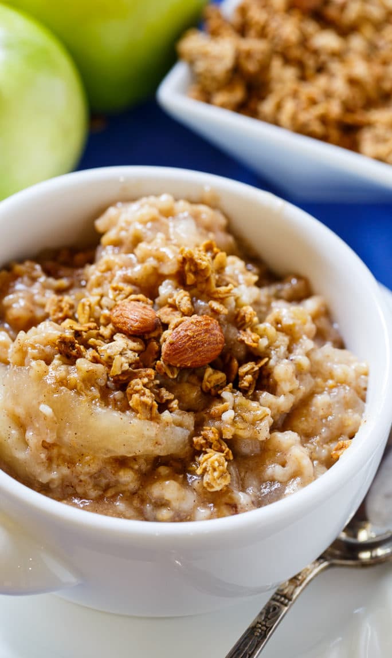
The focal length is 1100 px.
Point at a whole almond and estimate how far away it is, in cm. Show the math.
Position in the image: (193, 343)
Edges: (163, 360), (220, 327)
Span in pixels = sqrt((220 - 163)^2 + (360 - 327)^2) = 66 px
Real span ≈ 2.0 cm
Distance from the camera = focal length * real span / span in pixels = 1100 * 2.0 / 66 = 33.3 cm
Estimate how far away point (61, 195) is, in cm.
37.4
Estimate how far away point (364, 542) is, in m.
0.36
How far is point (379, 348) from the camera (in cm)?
34.2
